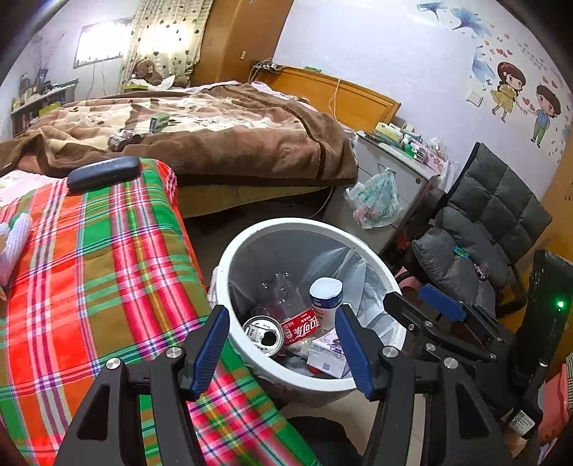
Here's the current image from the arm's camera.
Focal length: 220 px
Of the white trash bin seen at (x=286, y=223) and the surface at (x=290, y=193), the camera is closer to the white trash bin seen at (x=286, y=223).
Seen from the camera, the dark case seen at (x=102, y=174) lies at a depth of 25 cm.
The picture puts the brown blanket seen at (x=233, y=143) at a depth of 62 cm.
